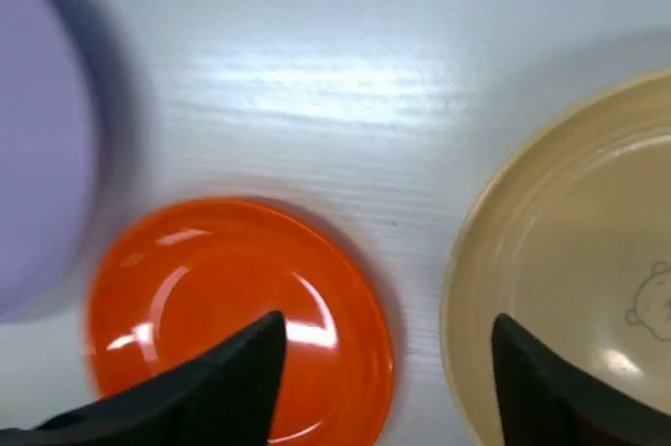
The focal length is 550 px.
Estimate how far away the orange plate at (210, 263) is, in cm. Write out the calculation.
Real size ≈ 14.8 cm
Edges: (113, 247), (380, 428)
Apparent size = √((380 − 113)² + (428 − 247)²) = 323 px
Depth = focal length × real size ÷ apparent size = 550 × 14.8 ÷ 323 = 25.2 cm
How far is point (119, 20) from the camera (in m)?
0.241
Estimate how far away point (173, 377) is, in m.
0.099
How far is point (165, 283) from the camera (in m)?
0.256
